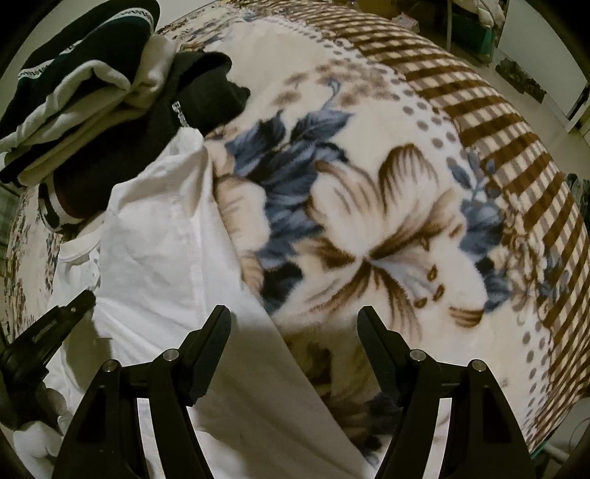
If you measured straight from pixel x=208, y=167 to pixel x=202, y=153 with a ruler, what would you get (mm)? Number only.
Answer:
14
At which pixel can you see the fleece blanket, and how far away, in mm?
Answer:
x=369, y=221, 151 millimetres
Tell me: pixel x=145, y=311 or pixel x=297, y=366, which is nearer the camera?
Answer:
pixel x=297, y=366
